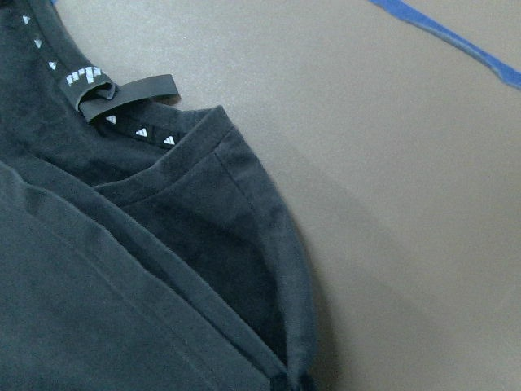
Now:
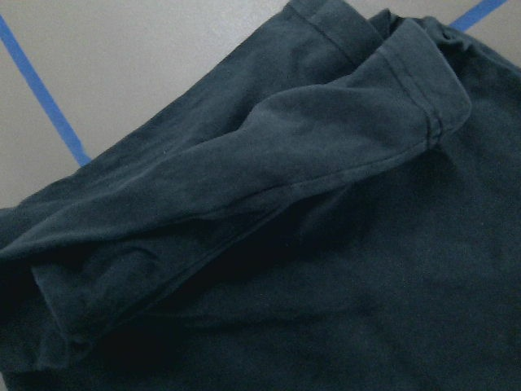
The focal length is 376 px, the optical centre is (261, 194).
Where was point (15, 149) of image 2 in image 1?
out of view
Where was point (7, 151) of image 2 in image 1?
out of view
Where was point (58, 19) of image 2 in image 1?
out of view
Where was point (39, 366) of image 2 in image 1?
out of view
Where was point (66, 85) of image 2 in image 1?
out of view
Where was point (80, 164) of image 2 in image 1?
out of view
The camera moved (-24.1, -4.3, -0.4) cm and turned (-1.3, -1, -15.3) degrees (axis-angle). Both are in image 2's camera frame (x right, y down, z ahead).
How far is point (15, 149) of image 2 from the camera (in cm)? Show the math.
Match in image 1: out of view, so can't triangulate
Depth ~ 27.2 cm
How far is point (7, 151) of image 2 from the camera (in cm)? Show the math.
Match in image 1: out of view, so can't triangulate
Depth ~ 27.2 cm
